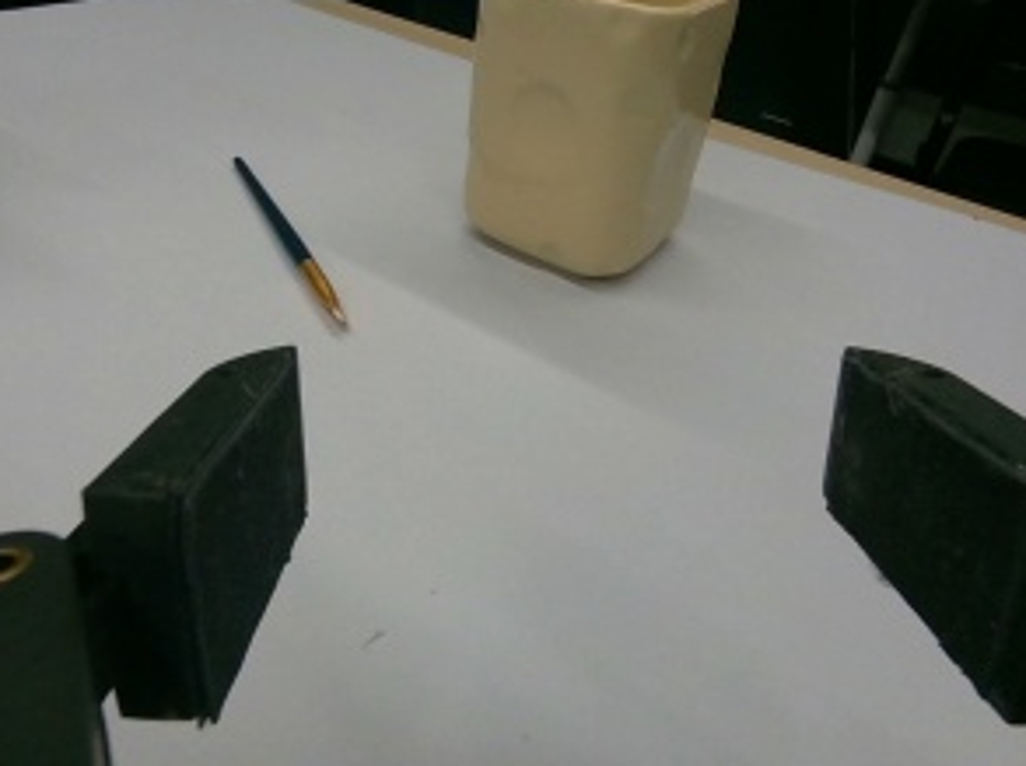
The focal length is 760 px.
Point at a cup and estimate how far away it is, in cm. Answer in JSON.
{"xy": [597, 103], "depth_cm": 26.7}
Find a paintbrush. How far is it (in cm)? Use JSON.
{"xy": [288, 243], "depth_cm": 31.0}
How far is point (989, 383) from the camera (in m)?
0.287
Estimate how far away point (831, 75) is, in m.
1.506
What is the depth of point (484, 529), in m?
0.208
